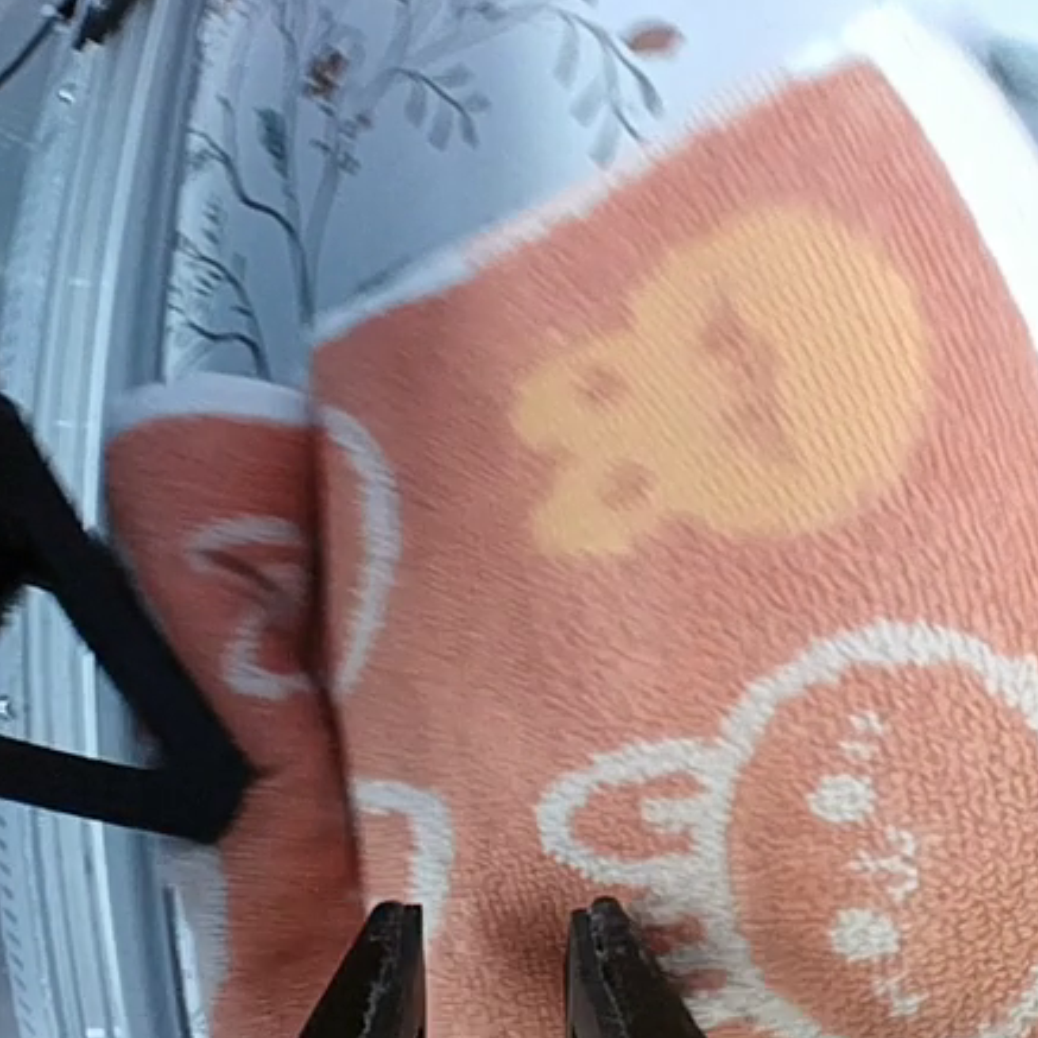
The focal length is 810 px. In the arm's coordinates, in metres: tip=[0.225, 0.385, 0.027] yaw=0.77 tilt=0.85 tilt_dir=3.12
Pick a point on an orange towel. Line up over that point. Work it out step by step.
Orange towel: pixel (777, 592)
Where the gripper would land: (529, 913)
Gap right in the image ~ 0.033 m
Gap up in the image ~ 0.042 m
Image right, in the arm's axes = (cos(yaw), sin(yaw)) = (cos(0.77), sin(0.77)) = (0.718, 0.696)
Image up, in the arm's axes = (-sin(yaw), cos(yaw)) = (-0.696, 0.718)
Move = gap right * image right + gap up * image up = 0.033 * (0.718, 0.696) + 0.042 * (-0.696, 0.718) = (-0.006, 0.053) m
Goal = tip + move = (0.225, 0.385) + (-0.006, 0.053) = (0.219, 0.438) m
Distance to move = sqrt((-0.006)**2 + 0.053**2) = 0.053 m
Lined up before the move (within 0.02 m)? 0.053 >= 0.02, so no
